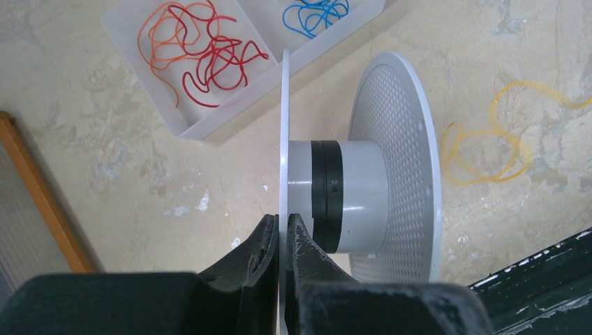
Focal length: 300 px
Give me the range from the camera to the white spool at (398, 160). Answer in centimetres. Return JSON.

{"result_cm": 16.1}

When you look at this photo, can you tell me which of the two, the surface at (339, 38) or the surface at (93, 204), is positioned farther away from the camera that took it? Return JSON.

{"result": "surface at (93, 204)"}

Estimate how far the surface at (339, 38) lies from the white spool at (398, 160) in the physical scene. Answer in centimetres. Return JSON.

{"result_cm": 24.4}

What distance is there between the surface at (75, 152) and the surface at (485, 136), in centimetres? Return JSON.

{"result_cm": 54.0}

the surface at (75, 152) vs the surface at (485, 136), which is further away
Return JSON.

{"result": "surface at (75, 152)"}

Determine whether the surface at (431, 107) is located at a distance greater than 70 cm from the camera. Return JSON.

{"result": false}

